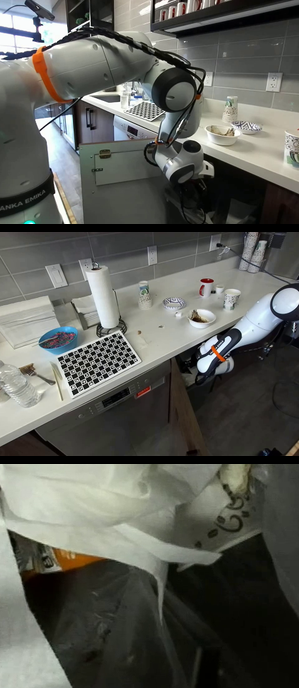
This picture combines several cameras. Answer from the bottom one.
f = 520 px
### Tell me the distance from the viewpoint to the spot at (x=83, y=542).
A) 181 millimetres
B) 575 millimetres
C) 323 millimetres
C)

### the spot at (x=106, y=593) vs the spot at (x=236, y=466), which is further away
A) the spot at (x=236, y=466)
B) the spot at (x=106, y=593)
B)

### What's the range from the camera to the spot at (x=30, y=569)?
A) 715 millimetres
B) 406 millimetres
B)

### How far apart are the spot at (x=246, y=596) and the spot at (x=83, y=542) in real space, point to point?
A) 170 millimetres
B) 85 millimetres
A)

